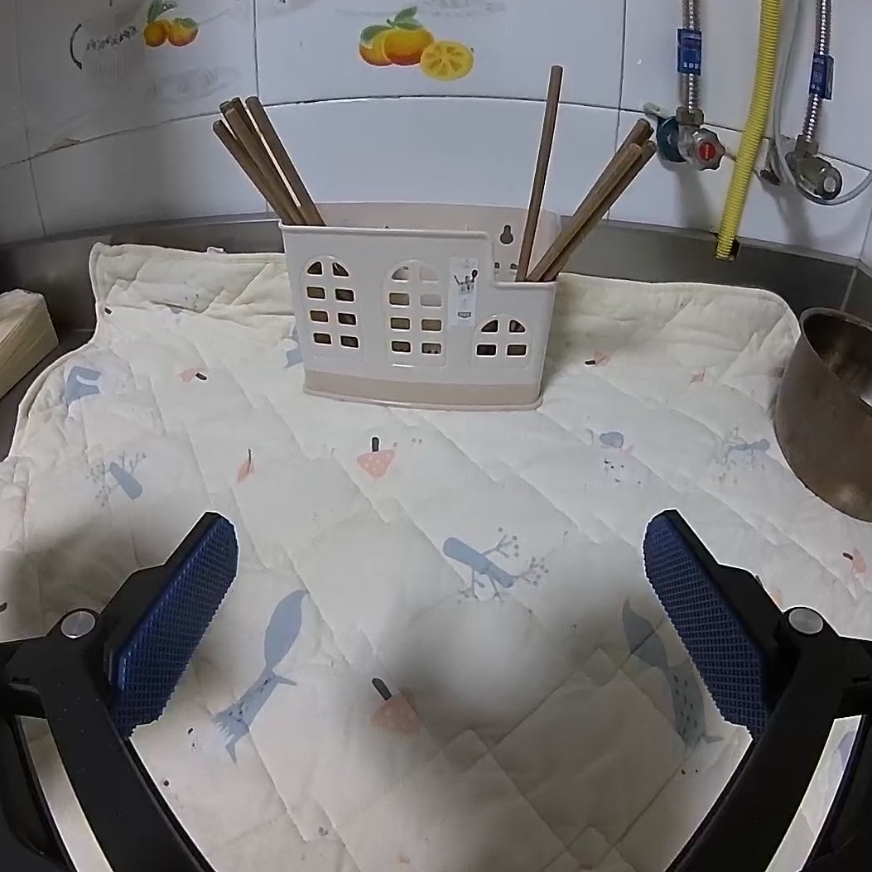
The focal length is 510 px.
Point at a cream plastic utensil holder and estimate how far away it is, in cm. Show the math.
Pixel: (412, 306)
Endpoints: (293, 302), (552, 308)
Span in pixels = sqrt((552 - 293)^2 + (308 - 302)^2) = 259 px
Real span ≈ 18.9 cm
Distance = focal length * real span / span in pixels = 510 * 18.9 / 259 = 37.2 cm
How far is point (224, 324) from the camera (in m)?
0.478
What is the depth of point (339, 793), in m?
0.163
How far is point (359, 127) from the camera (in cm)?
42.2
